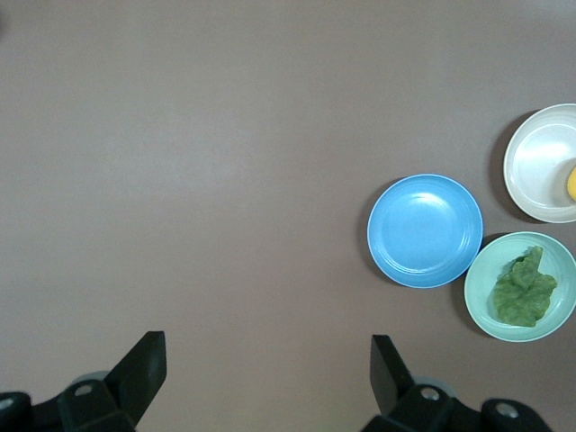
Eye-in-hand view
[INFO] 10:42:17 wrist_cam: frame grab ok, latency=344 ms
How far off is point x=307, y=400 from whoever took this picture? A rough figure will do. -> About 656mm.
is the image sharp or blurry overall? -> mostly sharp
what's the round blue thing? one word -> Plate
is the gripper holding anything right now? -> No, the gripper isn't holding anything.
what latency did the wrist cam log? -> 344 ms
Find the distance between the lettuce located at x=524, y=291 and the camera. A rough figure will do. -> About 603mm.
